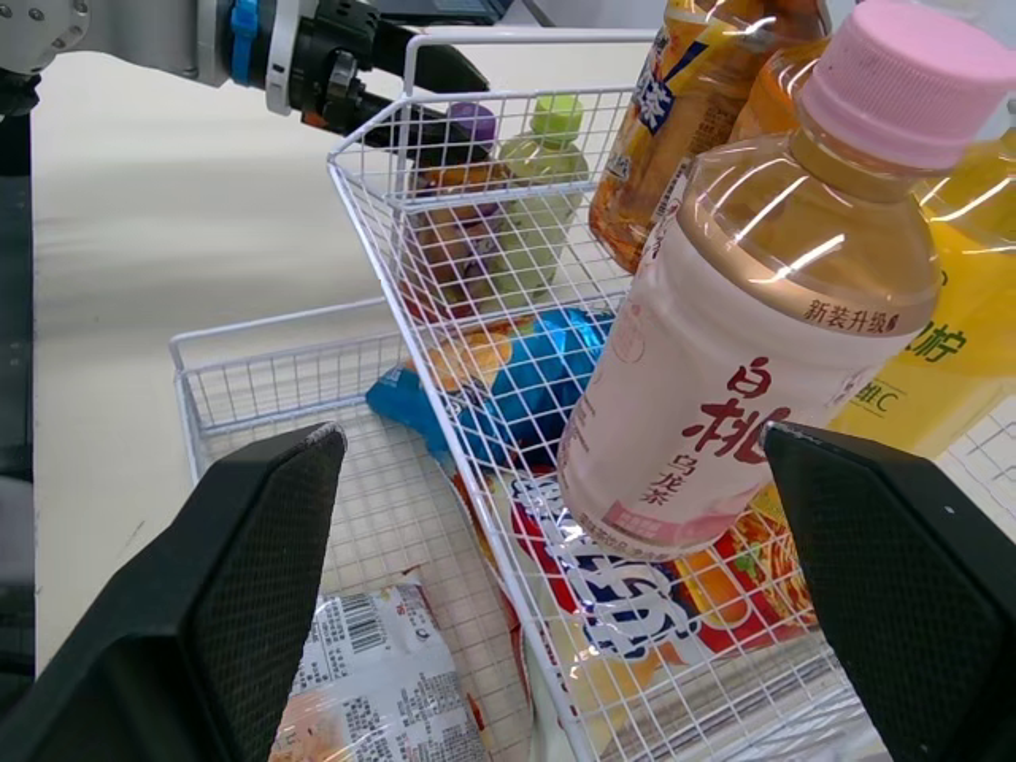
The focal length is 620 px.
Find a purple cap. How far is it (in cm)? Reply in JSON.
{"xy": [473, 118], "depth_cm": 32.0}
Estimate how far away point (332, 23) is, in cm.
31.9
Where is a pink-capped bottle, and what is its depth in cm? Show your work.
Location: (788, 278)
Opposite edges: (689, 184), (877, 368)
Span in the image = sqrt((877 - 689)**2 + (368 - 184)**2) = 263 px
Actual span ~ 5.6 cm
Distance from the camera = focal length * actual span / span in the image = 620 * 5.6 / 263 = 13.2 cm
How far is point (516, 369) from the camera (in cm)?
32.7
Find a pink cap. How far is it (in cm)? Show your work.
Location: (908, 80)
Opposite edges: (832, 41), (982, 125)
Span in the image = sqrt((982 - 832)**2 + (125 - 41)**2) = 172 px
Actual span ~ 2.9 cm
Distance from the camera = focal length * actual span / span in the image = 620 * 2.9 / 172 = 10.5 cm
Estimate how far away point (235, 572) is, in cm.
6.2
